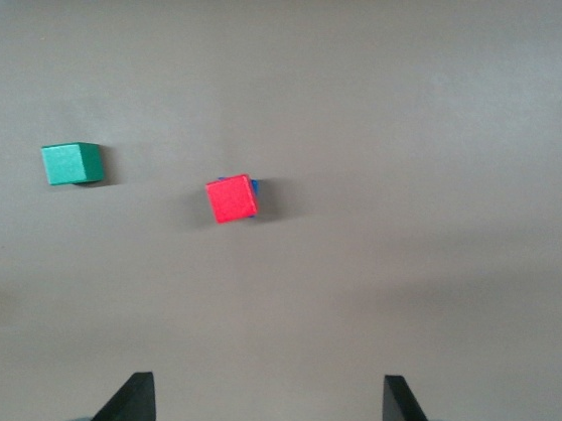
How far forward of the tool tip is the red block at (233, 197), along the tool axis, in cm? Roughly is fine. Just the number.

32

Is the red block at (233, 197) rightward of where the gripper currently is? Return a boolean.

False

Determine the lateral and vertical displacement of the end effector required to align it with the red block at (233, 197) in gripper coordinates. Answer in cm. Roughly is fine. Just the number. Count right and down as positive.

-6, -8

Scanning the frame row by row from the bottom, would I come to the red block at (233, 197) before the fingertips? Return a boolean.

False

